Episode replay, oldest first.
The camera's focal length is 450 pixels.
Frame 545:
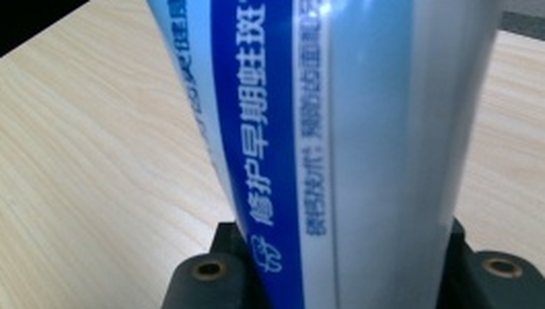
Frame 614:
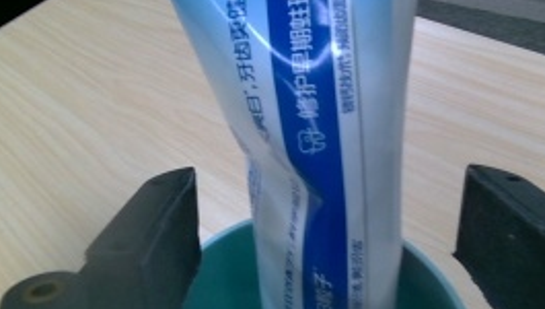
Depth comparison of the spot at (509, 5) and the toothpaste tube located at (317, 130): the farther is the spot at (509, 5).
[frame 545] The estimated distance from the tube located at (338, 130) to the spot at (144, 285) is 21.1 centimetres.
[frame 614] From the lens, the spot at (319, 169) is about 8.0 centimetres away.
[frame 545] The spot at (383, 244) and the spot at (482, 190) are 19.3 centimetres apart.
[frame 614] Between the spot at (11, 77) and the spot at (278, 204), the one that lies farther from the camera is the spot at (11, 77).
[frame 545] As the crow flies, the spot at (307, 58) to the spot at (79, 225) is 26.2 centimetres.
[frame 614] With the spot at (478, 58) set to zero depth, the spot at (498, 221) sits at -22.0 centimetres.
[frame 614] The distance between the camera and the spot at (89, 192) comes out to 28.9 centimetres.
